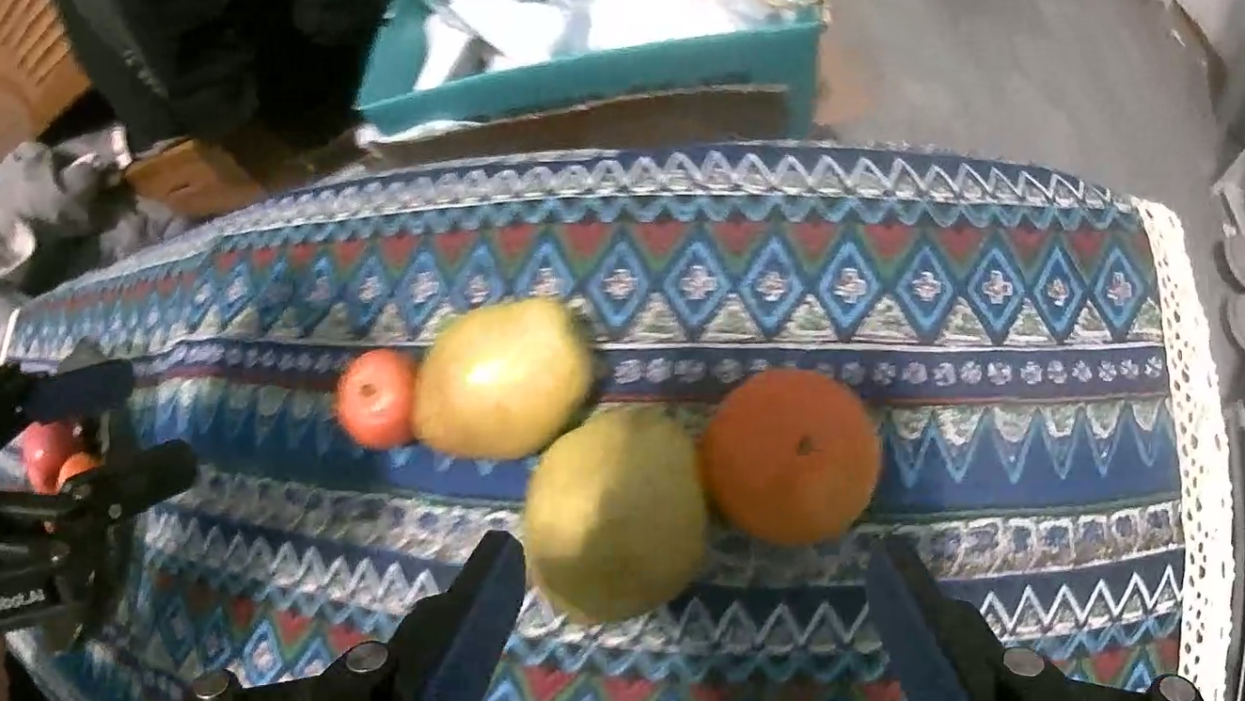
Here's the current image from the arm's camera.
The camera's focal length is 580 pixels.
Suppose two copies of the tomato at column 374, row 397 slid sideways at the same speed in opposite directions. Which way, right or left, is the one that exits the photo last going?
right
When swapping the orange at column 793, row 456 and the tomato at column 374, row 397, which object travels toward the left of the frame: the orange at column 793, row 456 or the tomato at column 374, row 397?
the orange
